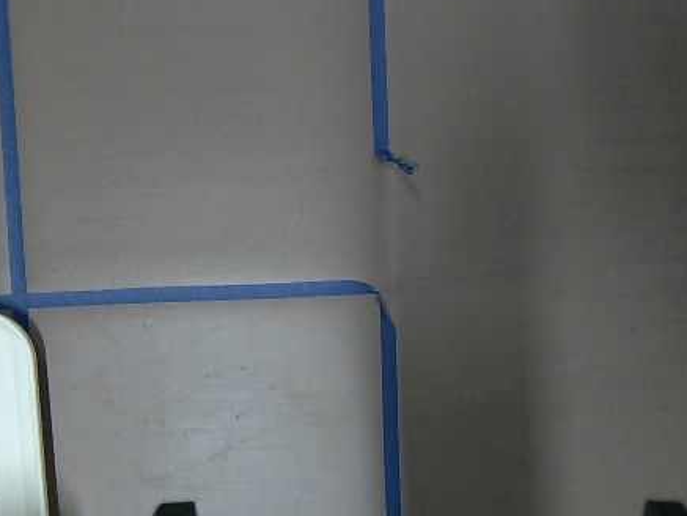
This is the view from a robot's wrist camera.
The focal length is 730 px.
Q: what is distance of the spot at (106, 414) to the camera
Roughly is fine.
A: 49 cm
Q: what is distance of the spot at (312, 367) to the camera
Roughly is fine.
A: 48 cm
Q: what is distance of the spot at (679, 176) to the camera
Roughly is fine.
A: 47 cm
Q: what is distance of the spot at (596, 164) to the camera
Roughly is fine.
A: 47 cm
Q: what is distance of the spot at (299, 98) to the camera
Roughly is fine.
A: 47 cm
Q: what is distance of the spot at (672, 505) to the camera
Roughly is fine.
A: 14 cm
